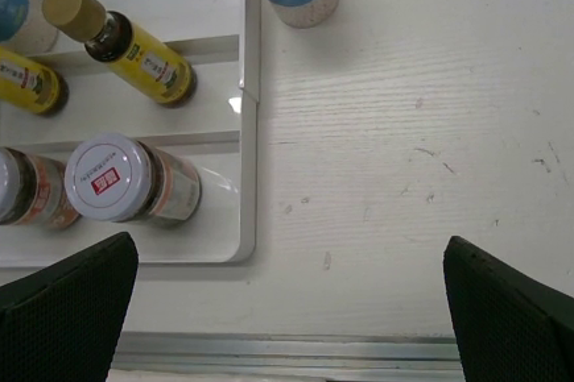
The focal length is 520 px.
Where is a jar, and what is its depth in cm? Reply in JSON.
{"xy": [120, 179], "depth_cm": 34.6}
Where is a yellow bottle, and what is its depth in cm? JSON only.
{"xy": [159, 71], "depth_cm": 39.1}
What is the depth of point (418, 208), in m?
0.398
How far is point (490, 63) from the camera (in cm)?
40.0
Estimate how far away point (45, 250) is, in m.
0.460
